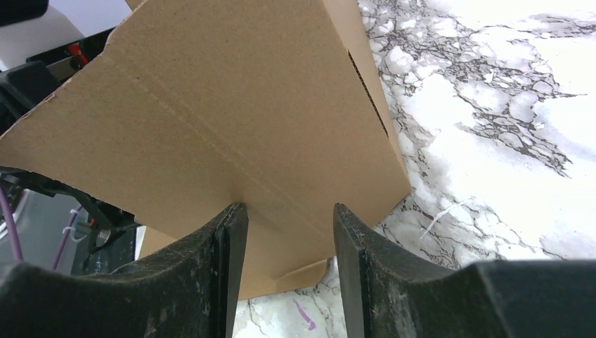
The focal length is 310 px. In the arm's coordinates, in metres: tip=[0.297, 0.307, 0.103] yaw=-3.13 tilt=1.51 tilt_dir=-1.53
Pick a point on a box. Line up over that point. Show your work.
Box: at (224, 110)
Where the gripper would land: (357, 263)
Error right in the image ≈ 0.007 m (measured in the arm's xy plane; from this camera angle, the point appears left of the landing spot)
Error up in the image ≈ 0.012 m
Image right, in the arm's axes = (cos(yaw), sin(yaw)) = (cos(-3.13), sin(-3.13)) = (-1.000, -0.012)
Image up, in the arm's axes = (-sin(yaw), cos(yaw)) = (0.012, -1.000)
Move = error right * image right + error up * image up = 0.007 * (-1.000, -0.012) + 0.012 * (0.012, -1.000) = (-0.007, -0.012) m
New position = tip + move = (0.297, 0.307) + (-0.007, -0.012) = (0.290, 0.295) m
Distance to move = sqrt((-0.007)^2 + (-0.012)^2) = 0.014 m
Lined up before moving (within 0.02 m)? 0.014 < 0.02, so yes
